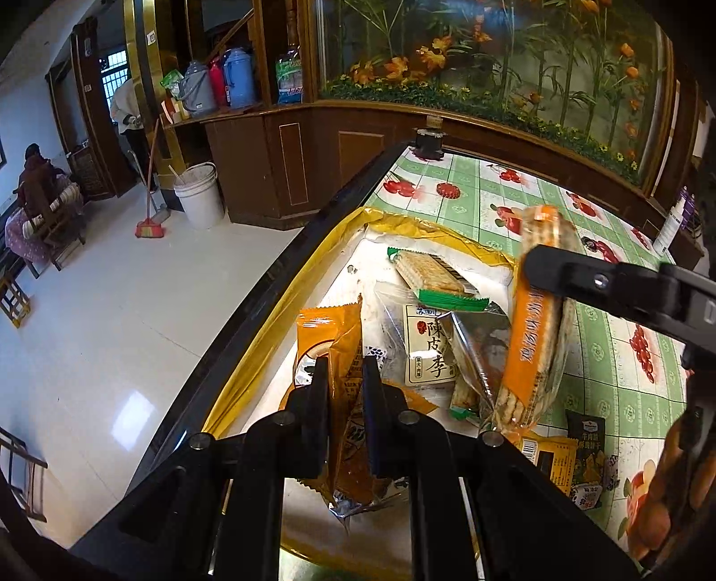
What is the direct line distance between the yellow-rimmed white tray @ [285, 309] and the point @ [480, 348]?
13.8 cm
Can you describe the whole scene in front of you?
I see a table with a green and white fruit-patterned cloth, holding a white tray with a yellow rim that has several wrapped snacks in it. Black gripper parts reach in from the bottom and the right. Behind the table are a dark wooden counter and a large panel of orange flowers and greenery, while on the left a person sits in a room with a shiny pale floor.
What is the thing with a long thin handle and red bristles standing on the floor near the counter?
A broom.
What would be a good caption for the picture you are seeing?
A black gripper reaches over a tray of packaged snacks on a patterned tabletop.
Report the depth value at the yellow-rimmed white tray @ [285, 309].
20.4 cm
